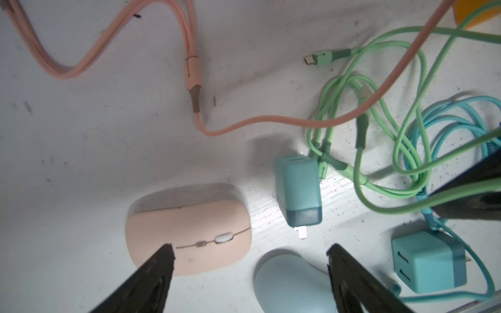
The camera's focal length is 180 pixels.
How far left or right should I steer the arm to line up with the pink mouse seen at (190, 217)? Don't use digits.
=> two inches to the left
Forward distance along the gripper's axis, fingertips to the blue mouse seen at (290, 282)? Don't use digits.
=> one inch
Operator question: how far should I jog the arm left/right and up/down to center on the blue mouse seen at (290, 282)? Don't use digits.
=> one inch to the right, three inches down
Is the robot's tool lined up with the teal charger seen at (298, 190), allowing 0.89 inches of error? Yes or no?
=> no
